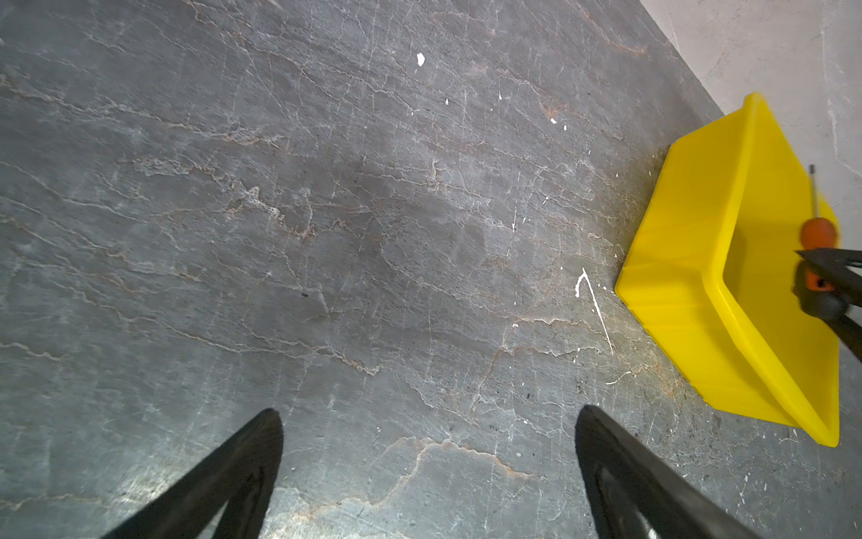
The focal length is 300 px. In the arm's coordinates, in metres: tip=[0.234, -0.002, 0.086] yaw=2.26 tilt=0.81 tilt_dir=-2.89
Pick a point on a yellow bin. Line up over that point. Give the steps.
Yellow bin: pixel (705, 283)
Spot straight below the gripper: (367, 395)
Gap right in the image ≈ 0.218 m
Gap up in the image ≈ 0.062 m
Image right, in the arm's axes = (cos(yaw), sin(yaw)) = (cos(2.26), sin(2.26)) = (-0.636, 0.772)
Image up, in the arm's axes = (-sin(yaw), cos(yaw)) = (-0.772, -0.636)
Move = gap right × image right + gap up × image up = 0.218 × (-0.636, 0.772) + 0.062 × (-0.772, -0.636) = (-0.187, 0.129) m
Goal = tip + move = (0.234, -0.002) + (-0.187, 0.129) = (0.047, 0.127) m
Length of the move = √((-0.187)² + 0.129²) = 0.227 m
Lined up to begin with (within 0.02 m)? 0.227 ≥ 0.02, so no
